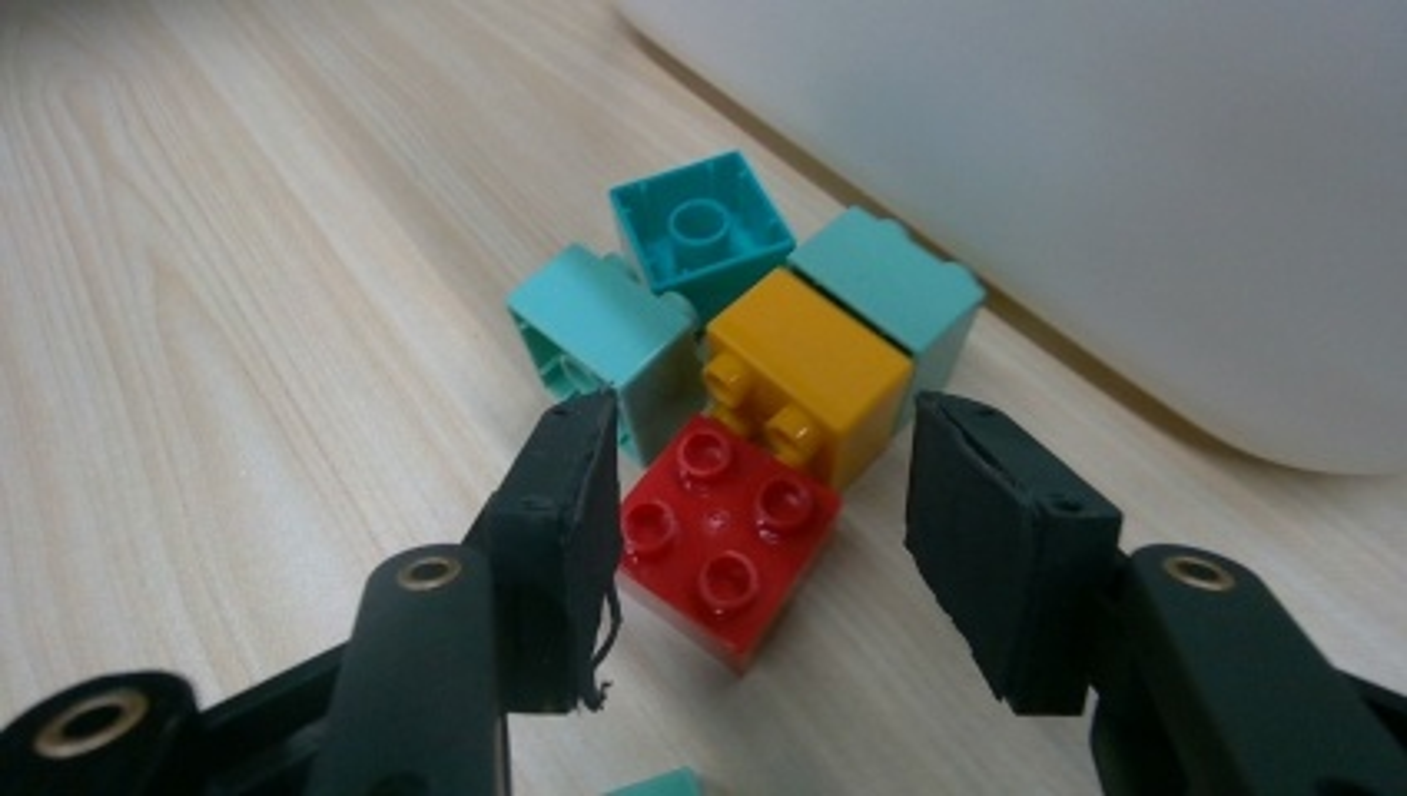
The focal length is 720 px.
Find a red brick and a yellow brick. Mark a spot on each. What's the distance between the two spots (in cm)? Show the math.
Red brick: pixel (721, 542), depth ≈ 11.9 cm
Yellow brick: pixel (804, 369), depth ≈ 12.2 cm
Difference in the image plane ≈ 3.2 cm
Depth difference = 12.2 − 11.9 = 0.3 cm
Total distance = √(difference in the image plane² + depth difference²) = √(3.2² + 0.3²) = 3.2 cm
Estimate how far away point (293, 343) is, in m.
0.17
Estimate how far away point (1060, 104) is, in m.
0.11
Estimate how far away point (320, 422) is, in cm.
16.0
